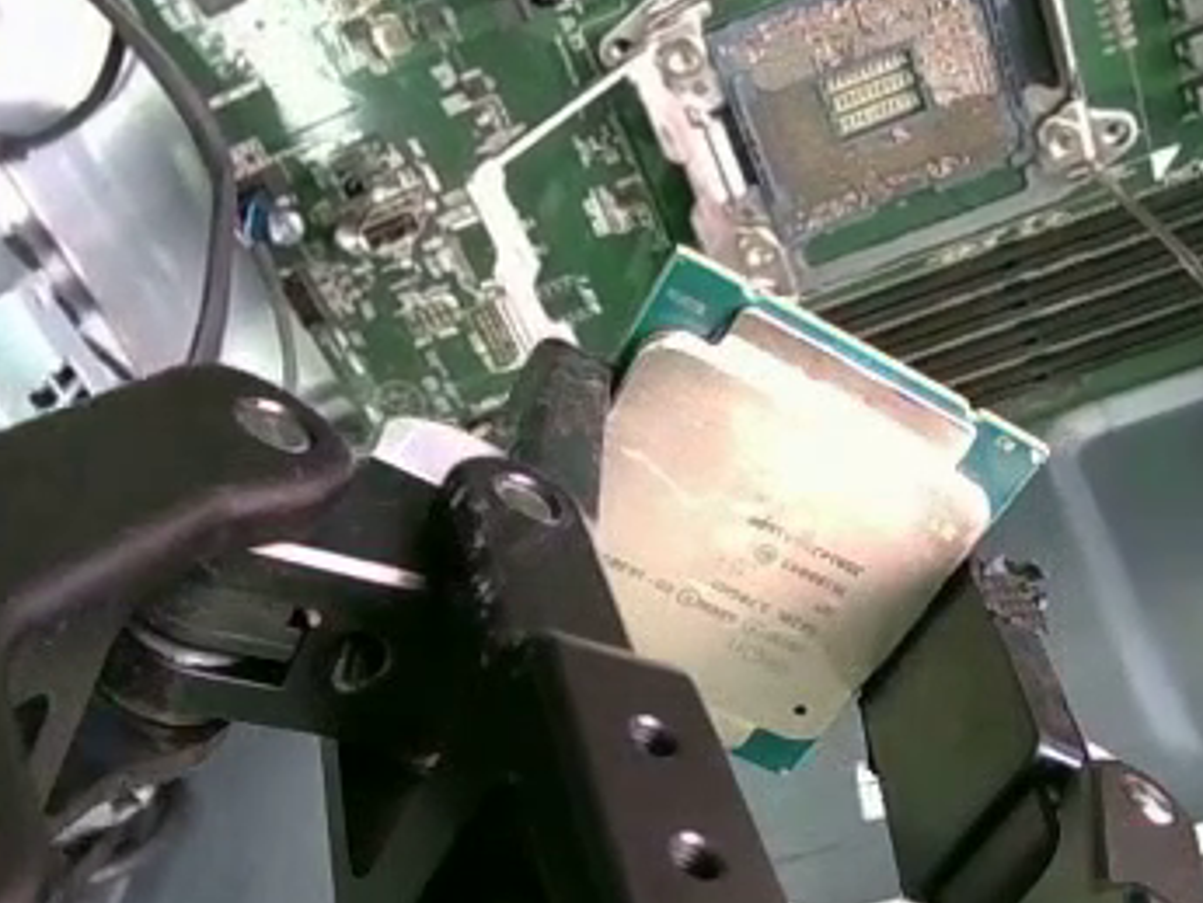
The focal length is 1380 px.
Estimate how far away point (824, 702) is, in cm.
16.1
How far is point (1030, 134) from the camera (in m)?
0.299
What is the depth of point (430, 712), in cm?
11.1
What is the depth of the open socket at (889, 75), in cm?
28.7
